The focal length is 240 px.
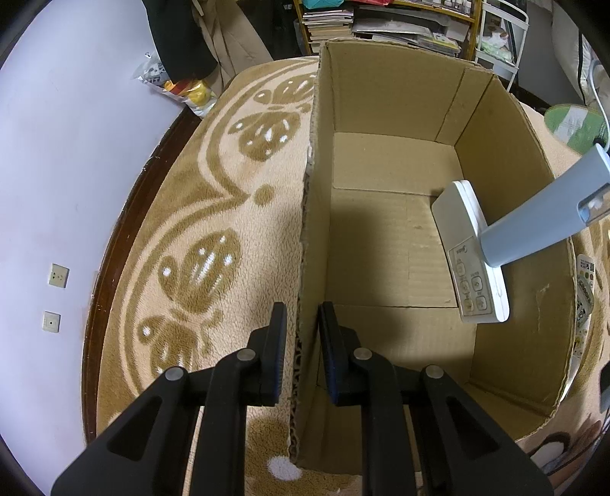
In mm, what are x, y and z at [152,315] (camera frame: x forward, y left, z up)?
(227, 173, -77)

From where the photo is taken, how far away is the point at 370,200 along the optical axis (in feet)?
0.634

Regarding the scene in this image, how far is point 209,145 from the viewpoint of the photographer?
298 mm

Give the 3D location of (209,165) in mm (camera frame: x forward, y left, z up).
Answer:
(280, 121, 110)

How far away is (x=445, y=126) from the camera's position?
0.174 m

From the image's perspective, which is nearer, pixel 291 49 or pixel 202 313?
pixel 202 313

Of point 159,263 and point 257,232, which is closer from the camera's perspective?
point 257,232

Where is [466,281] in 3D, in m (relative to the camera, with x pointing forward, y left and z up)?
(0.143, -0.123, -0.023)

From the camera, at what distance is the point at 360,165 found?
0.204 meters

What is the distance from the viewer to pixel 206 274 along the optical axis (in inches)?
8.87

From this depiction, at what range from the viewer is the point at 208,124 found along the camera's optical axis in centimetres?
32.0

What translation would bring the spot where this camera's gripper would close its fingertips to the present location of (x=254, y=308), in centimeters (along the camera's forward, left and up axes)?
(6.9, 4.1, -1.7)

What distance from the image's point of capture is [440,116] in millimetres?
164

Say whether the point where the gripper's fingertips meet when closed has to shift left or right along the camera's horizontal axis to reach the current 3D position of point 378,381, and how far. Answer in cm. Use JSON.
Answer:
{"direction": "right", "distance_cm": 2.4}

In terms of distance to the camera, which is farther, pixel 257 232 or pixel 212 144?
pixel 212 144

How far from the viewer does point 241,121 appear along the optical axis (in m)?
0.298

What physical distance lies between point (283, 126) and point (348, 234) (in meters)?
0.177

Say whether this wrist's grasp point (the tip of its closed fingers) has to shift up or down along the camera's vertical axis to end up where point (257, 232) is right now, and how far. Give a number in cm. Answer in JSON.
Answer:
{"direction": "up", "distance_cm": 5.1}

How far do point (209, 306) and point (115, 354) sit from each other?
191 millimetres

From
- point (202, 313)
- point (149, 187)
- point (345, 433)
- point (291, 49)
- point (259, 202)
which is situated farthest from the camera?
point (149, 187)

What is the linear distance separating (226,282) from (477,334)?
0.760 feet

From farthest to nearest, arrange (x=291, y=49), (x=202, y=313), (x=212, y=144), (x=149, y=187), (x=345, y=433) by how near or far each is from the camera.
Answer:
(x=149, y=187)
(x=291, y=49)
(x=212, y=144)
(x=202, y=313)
(x=345, y=433)

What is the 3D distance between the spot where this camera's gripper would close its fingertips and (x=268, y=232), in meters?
0.108

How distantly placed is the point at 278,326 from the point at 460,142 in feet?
0.772

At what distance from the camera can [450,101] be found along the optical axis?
0.469ft

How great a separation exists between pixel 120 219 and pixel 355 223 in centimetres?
105.9

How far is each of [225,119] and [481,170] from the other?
13.57 inches
